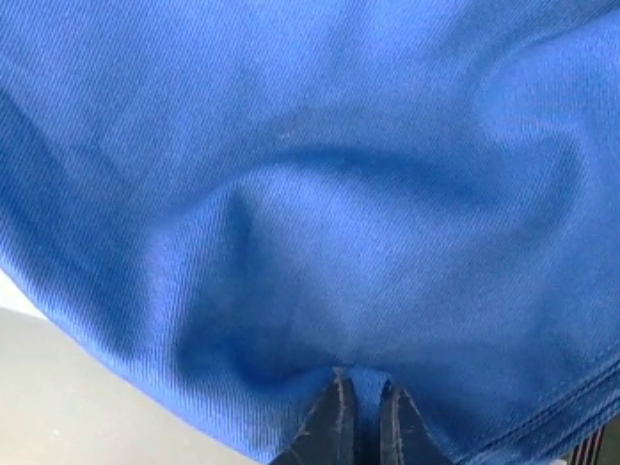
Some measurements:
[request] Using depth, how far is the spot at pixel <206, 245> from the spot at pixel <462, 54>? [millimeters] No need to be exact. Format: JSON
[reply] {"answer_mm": 72}
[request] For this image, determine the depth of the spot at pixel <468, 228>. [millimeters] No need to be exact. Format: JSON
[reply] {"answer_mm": 150}
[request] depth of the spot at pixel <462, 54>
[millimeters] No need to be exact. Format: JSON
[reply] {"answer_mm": 152}
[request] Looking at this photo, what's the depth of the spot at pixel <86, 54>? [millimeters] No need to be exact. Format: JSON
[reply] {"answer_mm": 181}
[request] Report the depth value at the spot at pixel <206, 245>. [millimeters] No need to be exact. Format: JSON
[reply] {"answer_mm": 168}
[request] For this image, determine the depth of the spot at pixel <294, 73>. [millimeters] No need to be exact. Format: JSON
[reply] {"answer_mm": 170}
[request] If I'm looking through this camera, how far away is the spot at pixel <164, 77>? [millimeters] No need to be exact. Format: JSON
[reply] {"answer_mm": 179}
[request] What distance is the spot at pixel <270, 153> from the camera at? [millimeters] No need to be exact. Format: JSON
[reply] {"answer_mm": 175}
